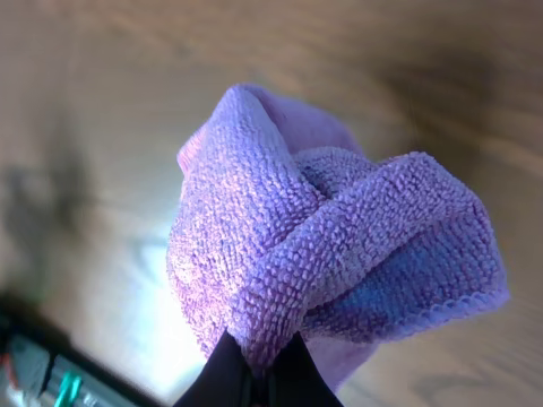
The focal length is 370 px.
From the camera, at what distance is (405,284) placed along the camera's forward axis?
9.1cm

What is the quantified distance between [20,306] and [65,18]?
374mm

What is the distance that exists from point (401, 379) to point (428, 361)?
1.23 inches

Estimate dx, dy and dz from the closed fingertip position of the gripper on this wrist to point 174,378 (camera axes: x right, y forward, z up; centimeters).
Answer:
(-10.9, 32.5, -16.8)

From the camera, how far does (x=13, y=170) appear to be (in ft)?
1.509

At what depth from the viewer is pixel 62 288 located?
455mm

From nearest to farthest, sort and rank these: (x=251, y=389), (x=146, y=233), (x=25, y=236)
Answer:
(x=251, y=389) → (x=146, y=233) → (x=25, y=236)

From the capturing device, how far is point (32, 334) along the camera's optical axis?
46.3 centimetres

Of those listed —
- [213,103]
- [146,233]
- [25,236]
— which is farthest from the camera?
[25,236]

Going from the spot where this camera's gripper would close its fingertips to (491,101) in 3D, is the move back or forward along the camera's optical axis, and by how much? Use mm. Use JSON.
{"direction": "forward", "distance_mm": 210}

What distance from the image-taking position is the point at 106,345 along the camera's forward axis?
44.4cm

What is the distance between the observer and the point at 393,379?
1.150 ft

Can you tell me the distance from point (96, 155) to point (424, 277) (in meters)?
0.416

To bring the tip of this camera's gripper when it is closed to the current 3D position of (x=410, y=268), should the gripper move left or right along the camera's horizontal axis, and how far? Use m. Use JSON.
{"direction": "right", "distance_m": 0.037}

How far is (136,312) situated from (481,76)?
0.423 meters

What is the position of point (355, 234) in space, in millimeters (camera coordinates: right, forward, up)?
(18, 78, -7)

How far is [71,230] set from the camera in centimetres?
44.2

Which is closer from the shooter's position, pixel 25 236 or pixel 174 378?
pixel 174 378

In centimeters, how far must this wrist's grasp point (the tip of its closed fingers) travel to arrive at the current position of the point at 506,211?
29.4

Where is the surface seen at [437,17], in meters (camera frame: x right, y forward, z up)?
(0.139, 0.310, 0.156)

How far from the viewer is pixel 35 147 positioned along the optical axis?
44.5 cm

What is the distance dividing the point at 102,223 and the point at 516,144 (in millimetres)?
425

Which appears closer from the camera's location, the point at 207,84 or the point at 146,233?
the point at 207,84

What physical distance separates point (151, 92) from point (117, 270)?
0.210m

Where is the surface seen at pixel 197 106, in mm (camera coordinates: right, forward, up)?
(-77, 379, 101)

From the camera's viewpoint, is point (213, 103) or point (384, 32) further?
point (213, 103)

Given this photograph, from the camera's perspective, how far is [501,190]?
1.015ft
